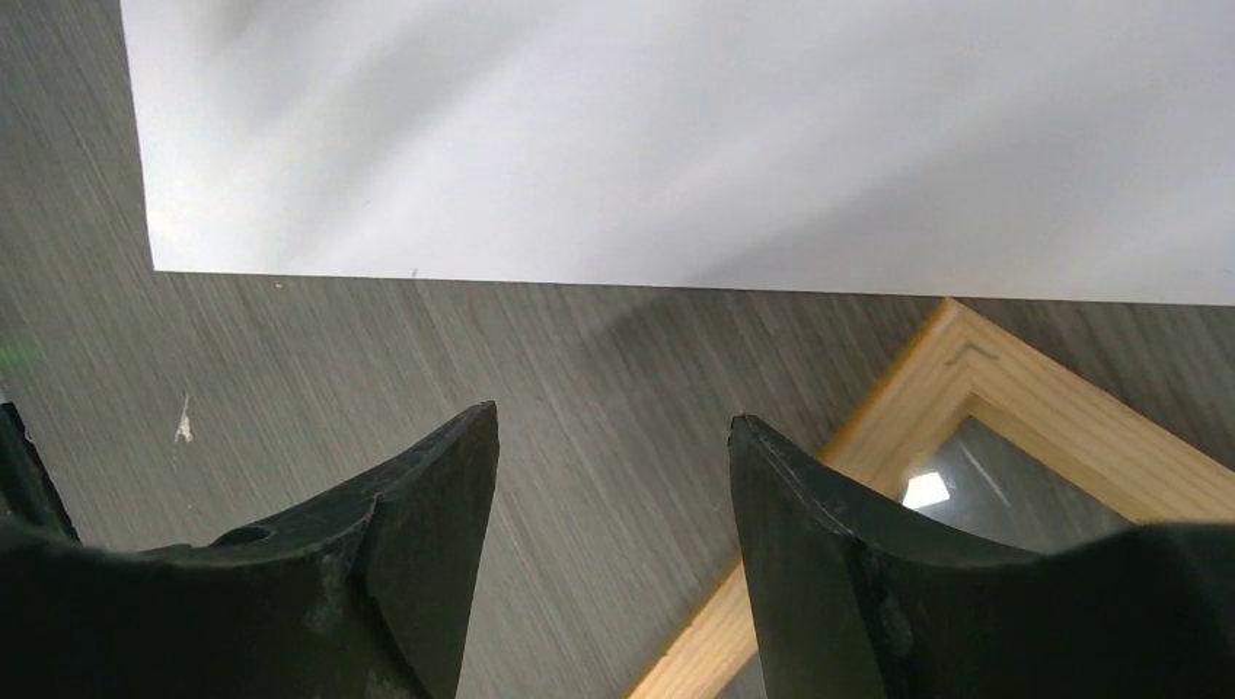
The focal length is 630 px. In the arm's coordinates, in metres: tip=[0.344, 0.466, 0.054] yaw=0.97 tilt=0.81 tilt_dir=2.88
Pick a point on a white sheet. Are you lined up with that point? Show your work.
White sheet: pixel (889, 146)
Going straight down, the gripper lands at: (649, 396)
Error right in the image ≈ 0.060 m
Error up in the image ≈ 0.066 m
Image right, in the arm's axes = (cos(yaw), sin(yaw)) = (cos(0.97), sin(0.97)) = (0.565, 0.825)
Image up, in the arm's axes = (-sin(yaw), cos(yaw)) = (-0.825, 0.565)
Move = error right × image right + error up × image up = 0.060 × (0.565, 0.825) + 0.066 × (-0.825, 0.565) = (-0.021, 0.087) m
Target = tip + move = (0.344, 0.466) + (-0.021, 0.087) = (0.323, 0.553) m
Distance to move = √((-0.021)² + 0.087²) = 0.089 m
Lined up (within 0.02 m)? 0.089 ≥ 0.02, so no
